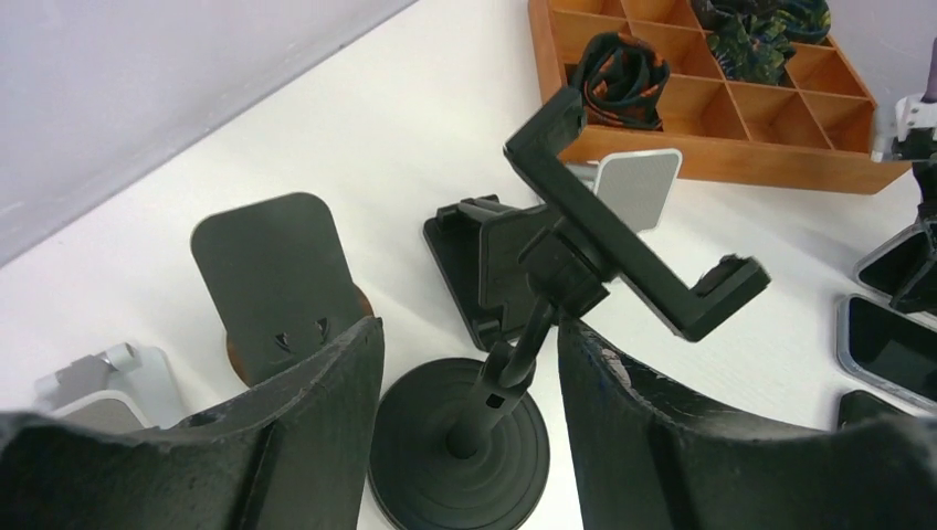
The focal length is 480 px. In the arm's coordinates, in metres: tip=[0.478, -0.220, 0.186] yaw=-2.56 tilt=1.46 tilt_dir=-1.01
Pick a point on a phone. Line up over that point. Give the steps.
Phone: pixel (886, 347)
Going straight down, the gripper lands at: (443, 442)
Gap right in the picture ≈ 0.350 m
Gap up in the picture ≈ 0.081 m
Picture right, in the arm's axes = (cos(yaw), sin(yaw)) = (cos(-2.56), sin(-2.56)) = (-0.836, -0.549)
Picture up, in the arm's axes = (-sin(yaw), cos(yaw)) = (0.549, -0.836)
Move = gap right × picture right + gap up × picture up = 0.350 × (-0.836, -0.549) + 0.081 × (0.549, -0.836) = (-0.248, -0.260) m
Target = tip + move = (0.478, -0.220) + (-0.248, -0.260) = (0.230, -0.480) m
Distance to move = √((-0.248)² + (-0.260)²) = 0.359 m
Lined up already (within 0.02 m)? 0.359 ≥ 0.02, so no
